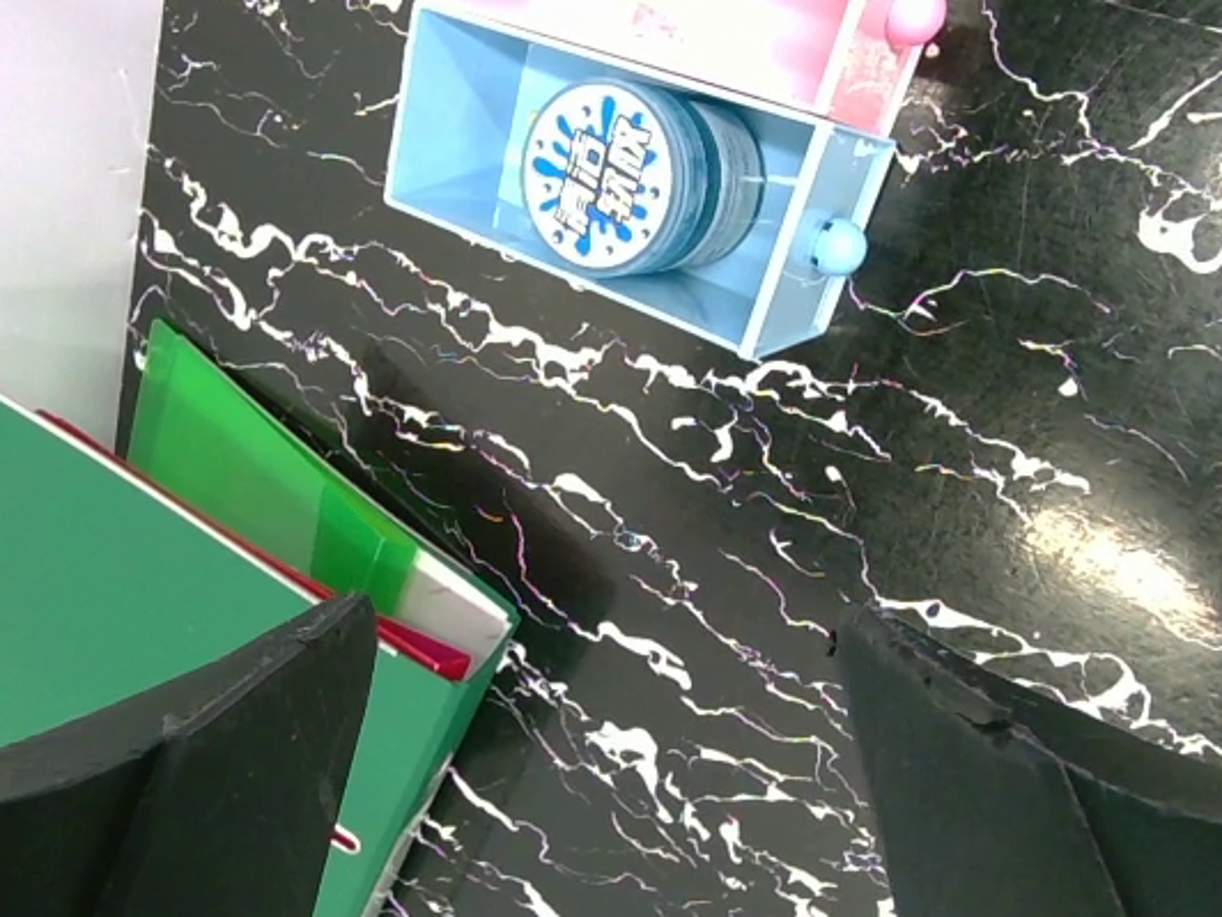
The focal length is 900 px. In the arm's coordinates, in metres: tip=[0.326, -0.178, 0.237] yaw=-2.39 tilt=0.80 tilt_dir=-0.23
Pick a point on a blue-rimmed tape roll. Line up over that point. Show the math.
Blue-rimmed tape roll: at (632, 178)
Going straight down, the gripper lands at: (906, 435)
Gap right in the picture ≈ -0.079 m
Gap up in the picture ≈ 0.089 m
Picture right, in the arm's axes = (cos(yaw), sin(yaw)) = (cos(-2.39), sin(-2.39)) = (-0.731, -0.683)
Picture up, in the arm's axes = (-sin(yaw), cos(yaw)) = (0.683, -0.731)
Move = gap right × picture right + gap up × picture up = -0.079 × (-0.731, -0.683) + 0.089 × (0.683, -0.731) = (0.119, -0.011) m
Goal = tip + move = (0.326, -0.178) + (0.119, -0.011) = (0.445, -0.189) m
Distance to move = √(0.119² + (-0.011)²) = 0.120 m
Lined up to begin with (within 0.02 m)? 0.120 ≥ 0.02, so no
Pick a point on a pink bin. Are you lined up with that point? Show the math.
Pink bin: at (729, 5)
Going straight down, the gripper lands at: (906, 435)
Gap right in the picture ≈ -0.077 m
Gap up in the picture ≈ 0.158 m
Picture right, in the arm's axes = (cos(yaw), sin(yaw)) = (cos(-2.39), sin(-2.39)) = (-0.731, -0.683)
Picture up, in the arm's axes = (-sin(yaw), cos(yaw)) = (0.683, -0.731)
Move = gap right × picture right + gap up × picture up = -0.077 × (-0.731, -0.683) + 0.158 × (0.683, -0.731) = (0.164, -0.063) m
Goal = tip + move = (0.326, -0.178) + (0.164, -0.063) = (0.490, -0.241) m
Distance to move = √(0.164² + (-0.063)²) = 0.176 m
Lined up (within 0.02 m)? 0.176 ≥ 0.02, so no
